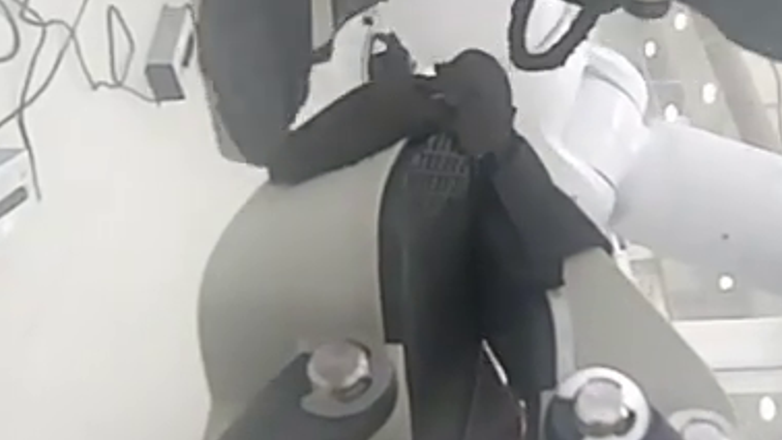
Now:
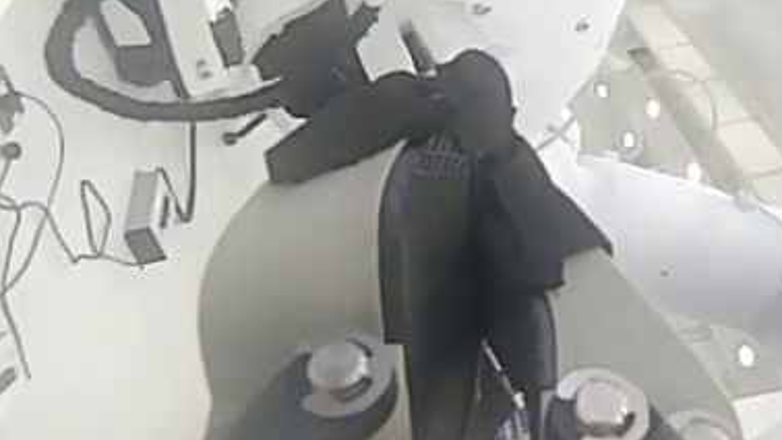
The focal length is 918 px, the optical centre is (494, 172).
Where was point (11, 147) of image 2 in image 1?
out of view
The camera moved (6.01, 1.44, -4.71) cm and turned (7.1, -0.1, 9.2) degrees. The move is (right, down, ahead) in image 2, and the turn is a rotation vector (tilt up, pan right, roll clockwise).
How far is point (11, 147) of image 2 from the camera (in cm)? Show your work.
In image 1: out of view, so can't triangulate
Estimated depth: about 190.5 cm
